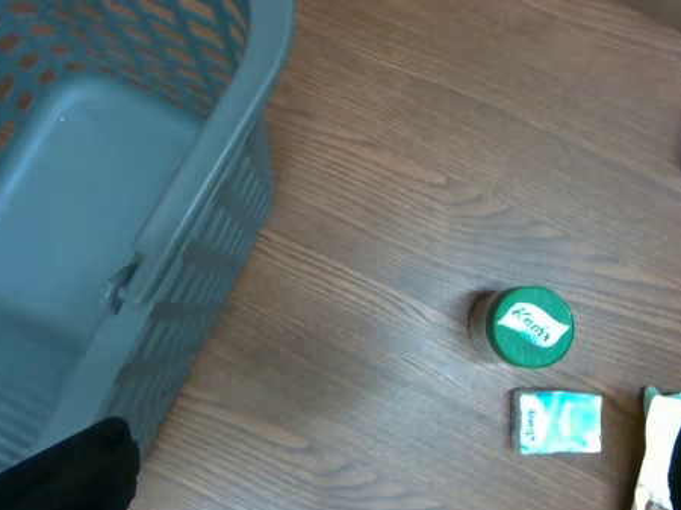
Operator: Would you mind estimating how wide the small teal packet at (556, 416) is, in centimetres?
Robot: 5.4 centimetres
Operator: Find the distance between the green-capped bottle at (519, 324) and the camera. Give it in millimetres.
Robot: 387 millimetres
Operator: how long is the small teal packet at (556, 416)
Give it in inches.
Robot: 3.0 inches
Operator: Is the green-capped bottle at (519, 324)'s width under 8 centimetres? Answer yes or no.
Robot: Yes
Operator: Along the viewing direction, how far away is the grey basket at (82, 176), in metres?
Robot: 0.445 metres
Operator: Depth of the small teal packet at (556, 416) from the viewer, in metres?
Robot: 0.435 metres
